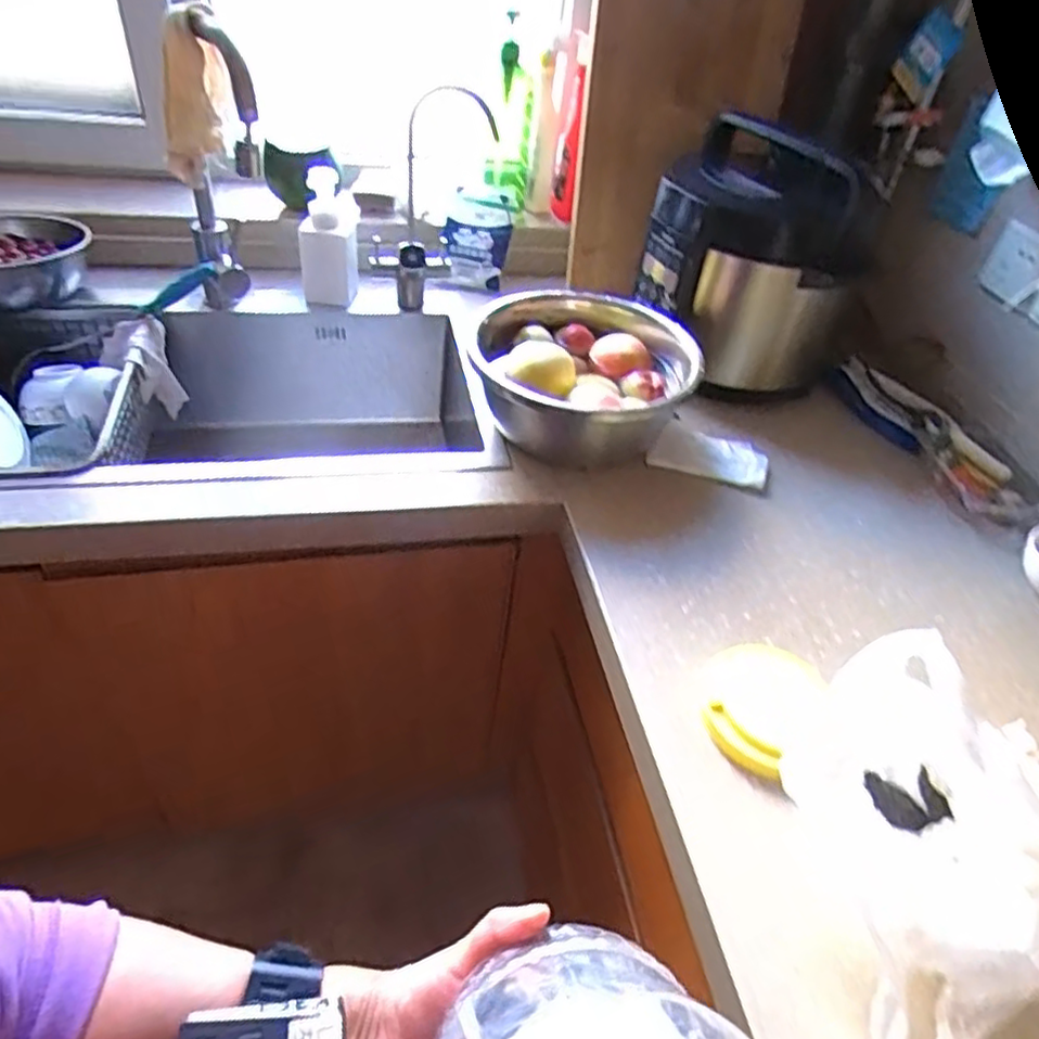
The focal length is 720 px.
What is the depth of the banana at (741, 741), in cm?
58.5
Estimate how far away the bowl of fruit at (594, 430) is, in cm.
88.1
